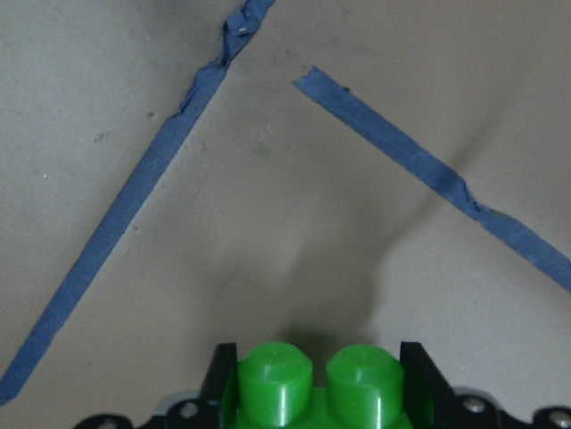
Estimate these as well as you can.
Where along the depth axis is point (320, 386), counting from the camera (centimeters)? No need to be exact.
Looks like 17 cm.
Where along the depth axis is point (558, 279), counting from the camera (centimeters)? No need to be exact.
Looks like 16 cm.
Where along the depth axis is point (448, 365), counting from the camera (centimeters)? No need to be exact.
Looks like 17 cm.
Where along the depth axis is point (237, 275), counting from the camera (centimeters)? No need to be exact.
Looks like 17 cm.
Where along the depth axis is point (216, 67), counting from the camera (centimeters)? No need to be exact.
Looks like 15 cm.
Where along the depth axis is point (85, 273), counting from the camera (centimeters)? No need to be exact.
Looks like 17 cm.
